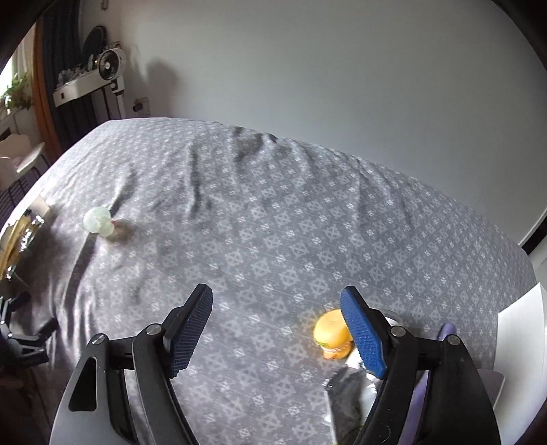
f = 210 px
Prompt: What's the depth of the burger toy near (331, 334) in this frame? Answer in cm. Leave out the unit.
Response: 17

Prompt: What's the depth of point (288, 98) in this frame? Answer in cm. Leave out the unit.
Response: 87

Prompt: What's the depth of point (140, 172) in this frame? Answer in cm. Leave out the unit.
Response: 35

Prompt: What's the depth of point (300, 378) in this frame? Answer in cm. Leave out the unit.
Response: 18

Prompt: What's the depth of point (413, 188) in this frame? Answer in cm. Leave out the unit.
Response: 38

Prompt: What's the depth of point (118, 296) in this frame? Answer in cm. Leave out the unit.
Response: 20

